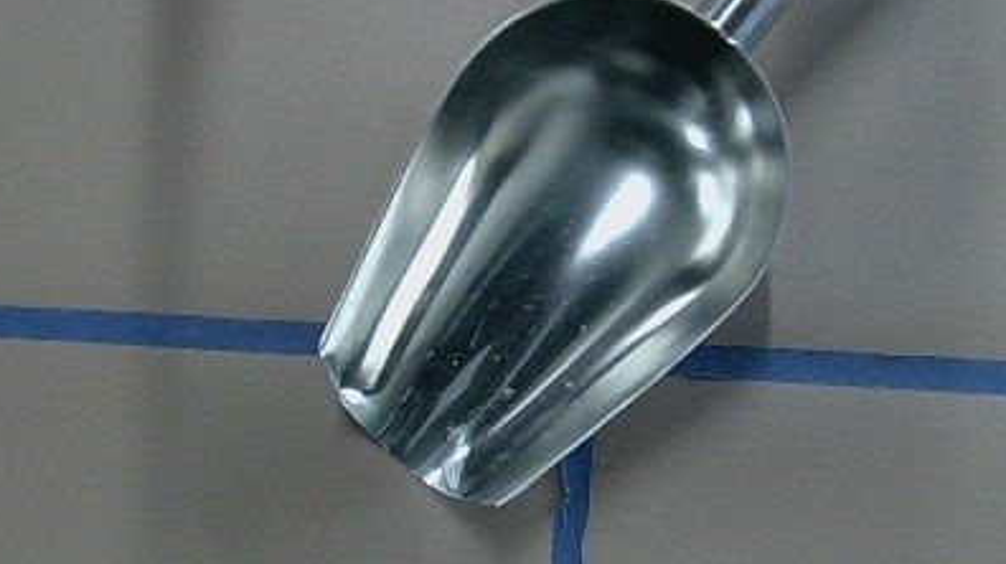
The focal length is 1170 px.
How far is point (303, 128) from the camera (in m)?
0.36
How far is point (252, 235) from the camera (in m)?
0.35
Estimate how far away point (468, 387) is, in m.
0.33
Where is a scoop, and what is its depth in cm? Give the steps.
Pixel: (583, 214)
Edges: (512, 20), (789, 166)
Size in the image = sqrt((789 - 512)^2 + (166 - 20)^2) = 313 px
True size ≈ 8.2 cm
Distance from the camera = focal length * true size / size in the image = 1170 * 8.2 / 313 = 30.7 cm
